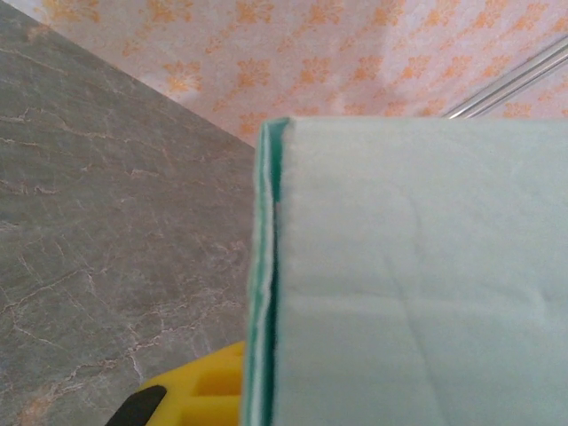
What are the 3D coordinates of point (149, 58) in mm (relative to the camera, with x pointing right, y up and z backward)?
(-152, 182, -405)

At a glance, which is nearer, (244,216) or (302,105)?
(244,216)

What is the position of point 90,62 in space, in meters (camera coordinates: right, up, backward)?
(-0.199, 0.159, -0.365)

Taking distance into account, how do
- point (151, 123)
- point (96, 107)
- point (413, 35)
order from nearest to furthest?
1. point (96, 107)
2. point (151, 123)
3. point (413, 35)

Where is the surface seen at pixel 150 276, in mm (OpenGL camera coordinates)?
(-105, -51, -282)

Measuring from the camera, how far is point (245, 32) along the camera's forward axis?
1.376 ft

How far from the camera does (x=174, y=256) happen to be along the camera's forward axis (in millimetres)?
315

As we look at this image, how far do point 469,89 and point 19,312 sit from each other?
2.511 ft

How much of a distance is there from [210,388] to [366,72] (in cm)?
56.4

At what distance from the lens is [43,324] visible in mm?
201

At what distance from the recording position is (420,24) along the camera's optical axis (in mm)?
497

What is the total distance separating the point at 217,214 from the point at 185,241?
77mm

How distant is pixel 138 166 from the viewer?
34.1 centimetres

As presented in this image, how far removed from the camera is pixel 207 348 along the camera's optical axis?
0.952ft

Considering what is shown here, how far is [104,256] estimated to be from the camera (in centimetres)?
25.8

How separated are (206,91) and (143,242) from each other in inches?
10.35

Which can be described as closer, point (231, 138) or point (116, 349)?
point (116, 349)

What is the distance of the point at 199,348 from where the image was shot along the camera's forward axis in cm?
28.3

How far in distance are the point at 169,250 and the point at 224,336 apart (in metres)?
0.092

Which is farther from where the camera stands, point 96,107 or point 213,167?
point 213,167

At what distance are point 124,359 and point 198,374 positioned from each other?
7.56 inches

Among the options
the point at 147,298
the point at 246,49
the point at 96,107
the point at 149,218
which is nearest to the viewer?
the point at 147,298

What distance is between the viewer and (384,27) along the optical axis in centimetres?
48.2
